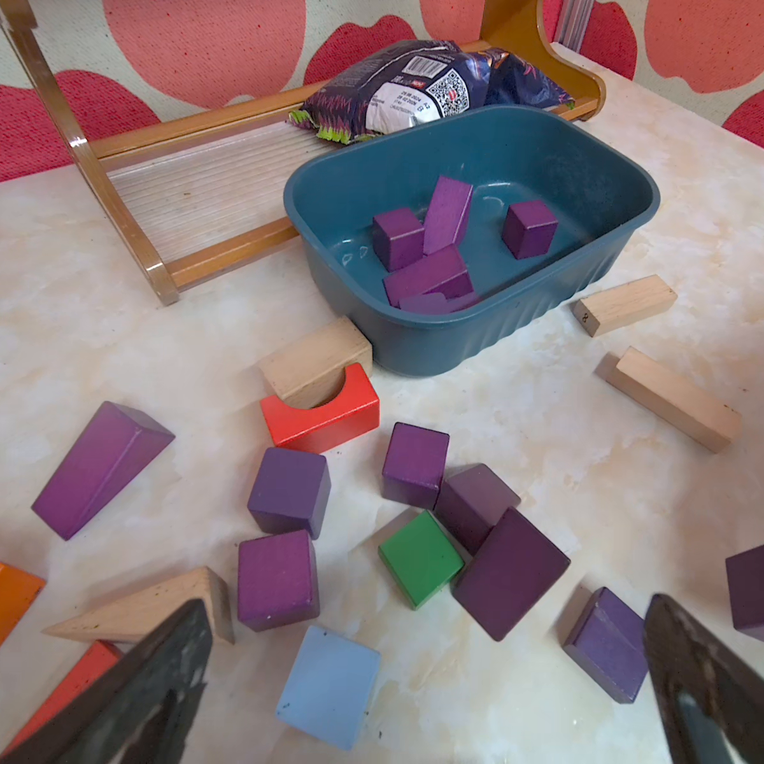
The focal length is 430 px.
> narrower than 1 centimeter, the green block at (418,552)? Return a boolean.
False
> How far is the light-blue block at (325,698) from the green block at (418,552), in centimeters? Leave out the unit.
6.5
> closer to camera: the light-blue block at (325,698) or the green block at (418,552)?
light-blue block
